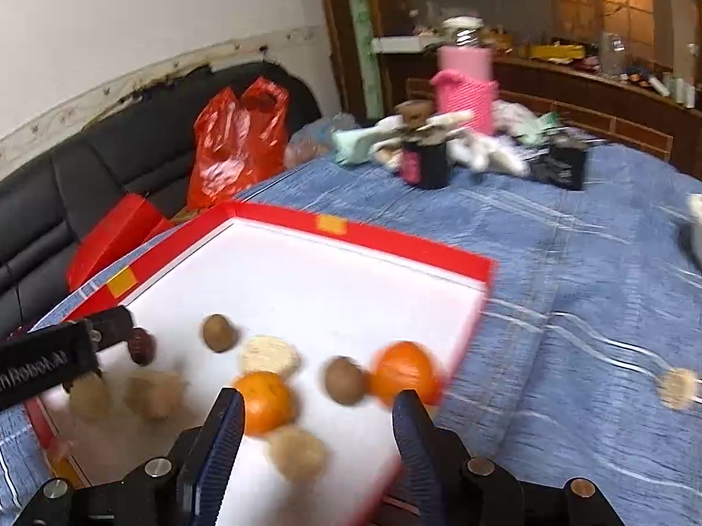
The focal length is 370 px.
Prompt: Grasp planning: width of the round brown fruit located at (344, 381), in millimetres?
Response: Edge to edge, the round brown fruit located at (344, 381) spans 21 millimetres.

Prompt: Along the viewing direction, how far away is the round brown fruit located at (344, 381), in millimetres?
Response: Looking through the camera, the round brown fruit located at (344, 381) is about 176 millimetres away.

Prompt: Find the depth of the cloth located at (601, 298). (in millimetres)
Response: The camera is separated from the cloth located at (601, 298) by 203 millimetres.

